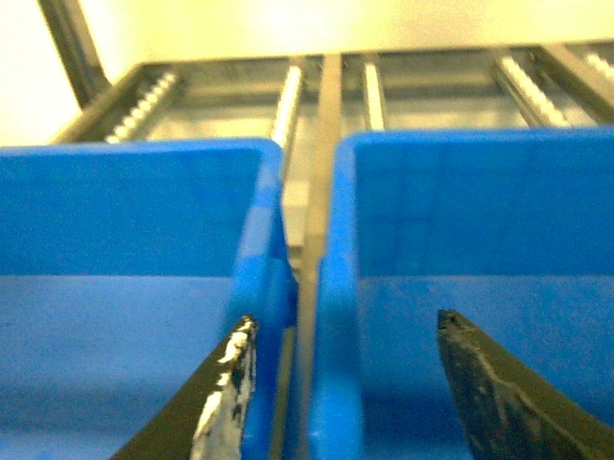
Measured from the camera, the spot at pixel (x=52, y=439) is 315 mm away.
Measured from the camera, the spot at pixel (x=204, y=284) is 403 mm away.
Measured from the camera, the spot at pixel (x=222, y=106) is 886 mm away.
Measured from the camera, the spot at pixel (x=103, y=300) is 401 mm away.
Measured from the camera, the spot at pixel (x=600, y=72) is 777 mm away.
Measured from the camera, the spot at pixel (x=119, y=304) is 396 mm away.
